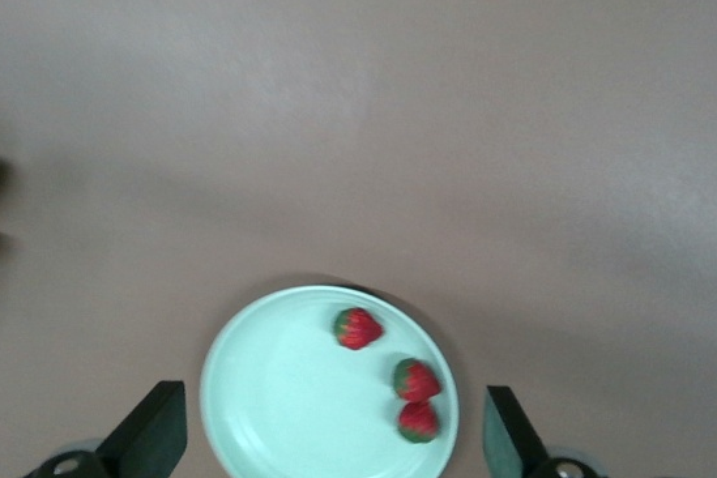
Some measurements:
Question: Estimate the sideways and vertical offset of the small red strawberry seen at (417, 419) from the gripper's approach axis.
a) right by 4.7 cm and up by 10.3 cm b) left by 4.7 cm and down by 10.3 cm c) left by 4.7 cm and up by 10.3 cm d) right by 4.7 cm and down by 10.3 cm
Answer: d

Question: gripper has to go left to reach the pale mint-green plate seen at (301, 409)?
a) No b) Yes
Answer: b

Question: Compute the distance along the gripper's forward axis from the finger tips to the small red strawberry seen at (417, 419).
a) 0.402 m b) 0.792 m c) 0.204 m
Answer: c

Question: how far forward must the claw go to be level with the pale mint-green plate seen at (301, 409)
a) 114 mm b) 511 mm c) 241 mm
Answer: c

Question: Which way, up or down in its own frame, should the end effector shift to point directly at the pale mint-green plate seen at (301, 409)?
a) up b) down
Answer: b

